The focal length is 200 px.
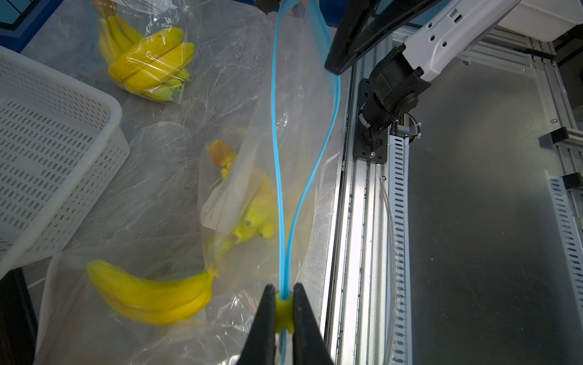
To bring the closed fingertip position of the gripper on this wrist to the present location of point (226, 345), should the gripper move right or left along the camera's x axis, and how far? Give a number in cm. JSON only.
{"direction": "left", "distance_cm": 8.9}

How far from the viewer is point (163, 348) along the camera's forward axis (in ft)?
0.98

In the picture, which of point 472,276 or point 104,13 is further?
point 472,276

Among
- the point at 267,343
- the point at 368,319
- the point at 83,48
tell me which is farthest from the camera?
the point at 83,48

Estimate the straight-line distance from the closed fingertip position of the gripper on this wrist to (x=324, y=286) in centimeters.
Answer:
28.9

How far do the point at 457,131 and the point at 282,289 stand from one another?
58.5cm

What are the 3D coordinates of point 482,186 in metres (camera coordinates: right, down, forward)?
(0.429, 0.015, 0.443)

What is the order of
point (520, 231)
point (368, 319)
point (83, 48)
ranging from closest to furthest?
point (368, 319) < point (520, 231) < point (83, 48)

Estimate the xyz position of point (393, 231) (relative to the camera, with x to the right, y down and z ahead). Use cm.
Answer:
(20.7, 9.3, 38.9)

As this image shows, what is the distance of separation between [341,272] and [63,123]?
1.908 ft

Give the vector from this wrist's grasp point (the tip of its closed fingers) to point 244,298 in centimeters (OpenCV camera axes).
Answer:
(-6.6, 13.0, 23.4)

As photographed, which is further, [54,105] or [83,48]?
[83,48]

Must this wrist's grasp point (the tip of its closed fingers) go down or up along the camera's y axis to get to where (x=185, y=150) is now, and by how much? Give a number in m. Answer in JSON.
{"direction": "up", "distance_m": 0.103}

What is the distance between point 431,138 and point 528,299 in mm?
329

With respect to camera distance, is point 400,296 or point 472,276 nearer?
point 400,296

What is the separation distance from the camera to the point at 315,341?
0.06 metres

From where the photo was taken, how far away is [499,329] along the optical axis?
1.167ft

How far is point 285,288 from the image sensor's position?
9.2 cm

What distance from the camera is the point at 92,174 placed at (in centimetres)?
30.7

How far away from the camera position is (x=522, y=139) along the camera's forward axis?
49.6cm

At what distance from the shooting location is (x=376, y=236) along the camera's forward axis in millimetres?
385

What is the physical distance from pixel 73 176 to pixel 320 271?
1.238 feet

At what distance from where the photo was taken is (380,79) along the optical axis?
13.83 inches

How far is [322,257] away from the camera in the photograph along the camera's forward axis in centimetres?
36.4

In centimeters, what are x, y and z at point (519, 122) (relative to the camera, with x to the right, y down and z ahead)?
(58.9, -13.3, 51.2)

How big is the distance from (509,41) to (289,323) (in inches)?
37.59

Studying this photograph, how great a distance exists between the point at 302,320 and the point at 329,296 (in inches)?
12.41
